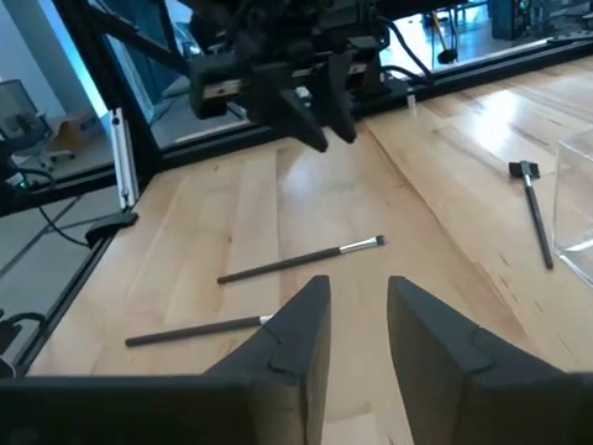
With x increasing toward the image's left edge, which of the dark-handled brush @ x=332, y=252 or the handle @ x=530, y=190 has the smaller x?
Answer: The handle
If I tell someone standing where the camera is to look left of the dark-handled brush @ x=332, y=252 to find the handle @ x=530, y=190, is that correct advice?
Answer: No
